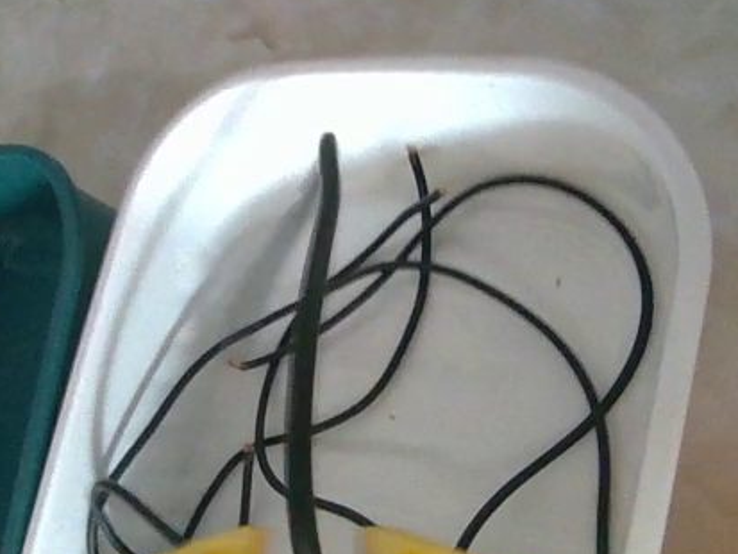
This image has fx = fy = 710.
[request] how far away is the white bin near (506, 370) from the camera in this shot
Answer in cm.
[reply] 21.5 cm
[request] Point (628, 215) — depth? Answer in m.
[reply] 0.208 m
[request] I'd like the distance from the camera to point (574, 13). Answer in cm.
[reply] 23.8 cm
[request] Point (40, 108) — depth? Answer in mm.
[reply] 354 mm
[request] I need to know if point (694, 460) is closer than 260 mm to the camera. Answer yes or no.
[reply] Yes
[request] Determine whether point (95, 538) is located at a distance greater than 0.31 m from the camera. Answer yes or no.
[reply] No
